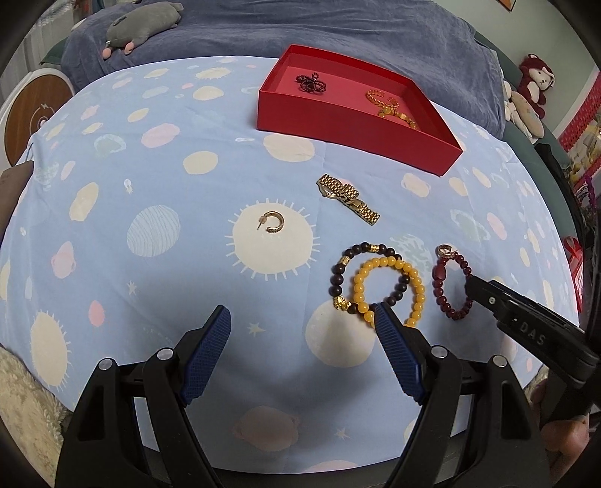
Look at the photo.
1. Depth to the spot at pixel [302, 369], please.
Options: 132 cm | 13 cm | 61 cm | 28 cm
13 cm
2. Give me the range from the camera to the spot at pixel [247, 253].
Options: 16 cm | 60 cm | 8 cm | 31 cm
16 cm
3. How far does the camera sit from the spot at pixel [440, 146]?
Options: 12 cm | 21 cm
21 cm
